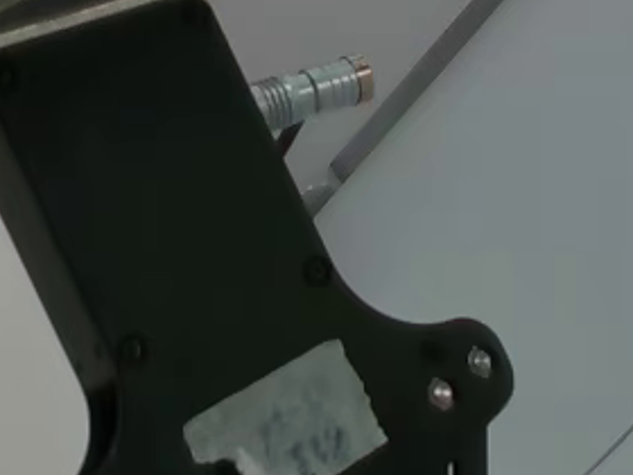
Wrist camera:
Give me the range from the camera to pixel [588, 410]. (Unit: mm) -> Roughly 779 millimetres.
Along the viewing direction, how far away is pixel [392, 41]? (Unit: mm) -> Depth: 1085 millimetres.
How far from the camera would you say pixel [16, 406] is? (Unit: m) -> Maybe 0.499 metres.
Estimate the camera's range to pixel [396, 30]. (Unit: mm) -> It's 1079 millimetres away.
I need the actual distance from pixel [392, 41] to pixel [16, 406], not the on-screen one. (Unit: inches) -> I get 25.4 inches.
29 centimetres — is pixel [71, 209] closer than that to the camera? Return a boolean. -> true
